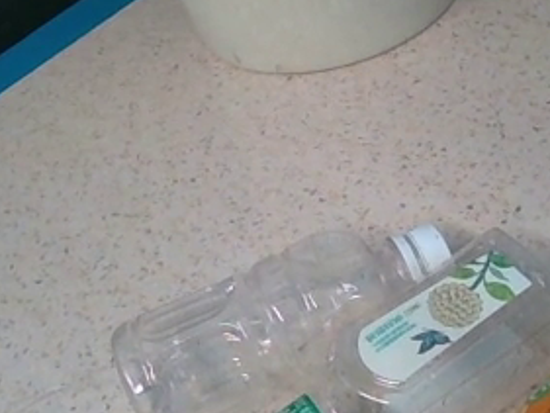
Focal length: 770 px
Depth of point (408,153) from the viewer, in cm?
47.0 cm.
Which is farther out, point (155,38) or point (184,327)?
Point (155,38).
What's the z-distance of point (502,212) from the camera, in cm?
41.7 cm.
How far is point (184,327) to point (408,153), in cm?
19.8 cm.
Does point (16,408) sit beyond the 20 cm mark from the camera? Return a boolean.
True
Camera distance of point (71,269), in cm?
48.3 cm.
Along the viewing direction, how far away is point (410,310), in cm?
31.9 cm.
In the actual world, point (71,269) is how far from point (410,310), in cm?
24.5 cm.
